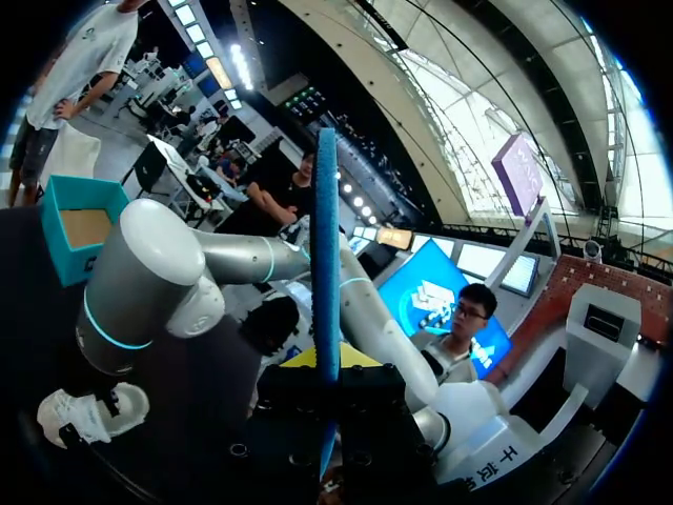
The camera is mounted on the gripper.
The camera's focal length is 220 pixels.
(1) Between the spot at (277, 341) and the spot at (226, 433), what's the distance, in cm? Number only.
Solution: 96.1
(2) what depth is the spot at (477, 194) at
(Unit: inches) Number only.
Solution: 176.5
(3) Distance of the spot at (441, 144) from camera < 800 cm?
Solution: Yes.
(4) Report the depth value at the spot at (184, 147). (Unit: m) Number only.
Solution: 4.067
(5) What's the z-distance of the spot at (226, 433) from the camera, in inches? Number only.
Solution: 16.6
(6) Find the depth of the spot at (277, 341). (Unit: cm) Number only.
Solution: 137.9
